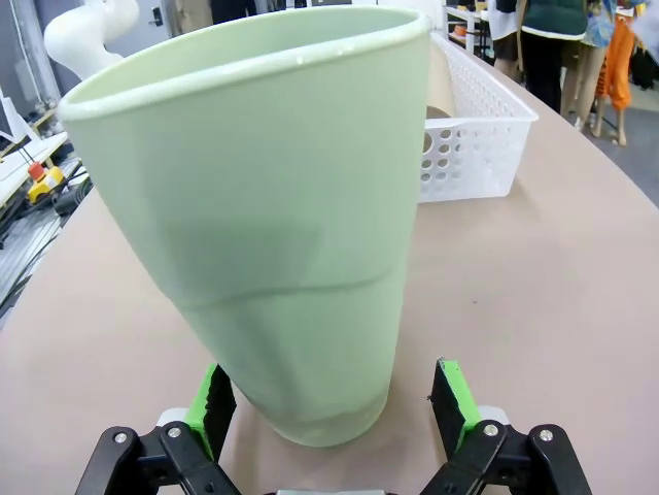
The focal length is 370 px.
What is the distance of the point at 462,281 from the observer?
22.3cm

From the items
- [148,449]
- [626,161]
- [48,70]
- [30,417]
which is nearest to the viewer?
[148,449]

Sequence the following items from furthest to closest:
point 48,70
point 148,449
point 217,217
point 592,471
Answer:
point 48,70
point 592,471
point 148,449
point 217,217

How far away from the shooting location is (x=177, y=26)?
2.990 m

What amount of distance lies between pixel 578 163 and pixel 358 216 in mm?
351

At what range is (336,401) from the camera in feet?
0.408

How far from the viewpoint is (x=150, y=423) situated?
6.85 inches

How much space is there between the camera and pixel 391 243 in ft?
0.288

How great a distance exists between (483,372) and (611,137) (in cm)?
299.0

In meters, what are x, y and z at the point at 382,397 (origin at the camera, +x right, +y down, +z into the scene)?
(0.023, 0.060, 0.154)

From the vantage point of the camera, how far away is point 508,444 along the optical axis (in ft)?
0.280

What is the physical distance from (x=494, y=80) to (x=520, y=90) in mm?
267

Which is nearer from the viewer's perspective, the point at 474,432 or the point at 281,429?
the point at 474,432

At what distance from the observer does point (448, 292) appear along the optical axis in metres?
0.218

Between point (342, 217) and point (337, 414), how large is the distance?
0.294 feet

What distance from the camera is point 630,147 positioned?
79.97 inches

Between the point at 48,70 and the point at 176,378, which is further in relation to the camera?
the point at 48,70

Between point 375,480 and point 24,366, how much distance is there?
25.7cm

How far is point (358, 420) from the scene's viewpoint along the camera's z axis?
0.480 ft

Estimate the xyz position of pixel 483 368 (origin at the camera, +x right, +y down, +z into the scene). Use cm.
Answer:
(8.0, 5.7, 17.8)

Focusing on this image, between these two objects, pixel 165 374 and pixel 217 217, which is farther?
pixel 165 374

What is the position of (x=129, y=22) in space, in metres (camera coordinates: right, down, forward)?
(-0.447, -0.529, 0.628)
